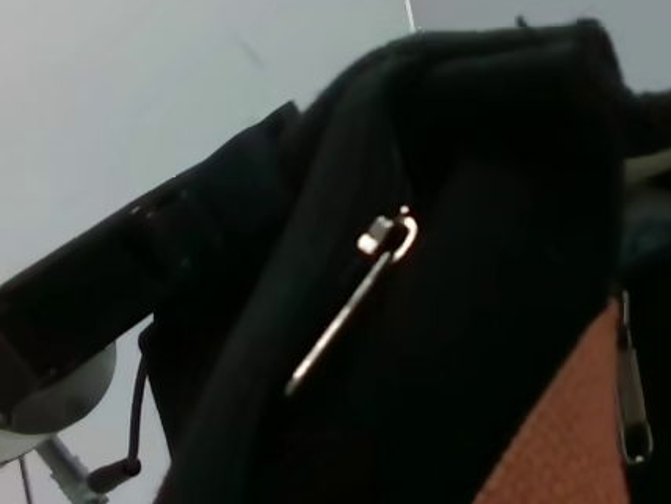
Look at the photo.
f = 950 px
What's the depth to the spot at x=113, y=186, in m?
0.75 meters
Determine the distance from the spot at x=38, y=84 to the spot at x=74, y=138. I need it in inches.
2 inches
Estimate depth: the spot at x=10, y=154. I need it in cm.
72 centimeters
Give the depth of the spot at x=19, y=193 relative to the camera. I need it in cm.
72 centimeters
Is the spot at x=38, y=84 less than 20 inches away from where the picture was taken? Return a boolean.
false
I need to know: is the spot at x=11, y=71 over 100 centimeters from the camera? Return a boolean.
false
